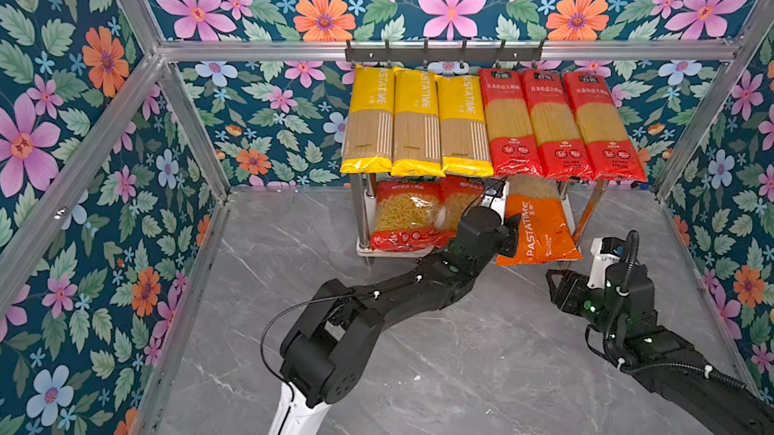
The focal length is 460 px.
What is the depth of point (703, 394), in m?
0.537
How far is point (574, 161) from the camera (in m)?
0.756
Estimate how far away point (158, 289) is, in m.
1.007
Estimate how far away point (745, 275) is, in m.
0.974
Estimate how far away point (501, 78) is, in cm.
90.3
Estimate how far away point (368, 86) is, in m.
0.894
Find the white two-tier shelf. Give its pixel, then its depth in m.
(363, 248), 1.030 m
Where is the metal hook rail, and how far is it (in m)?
(464, 55), 0.933 m
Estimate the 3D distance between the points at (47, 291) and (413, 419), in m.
0.640
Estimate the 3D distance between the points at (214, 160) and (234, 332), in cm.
47.1
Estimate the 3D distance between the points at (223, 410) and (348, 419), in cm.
24.0
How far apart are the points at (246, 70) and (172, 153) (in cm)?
26.3
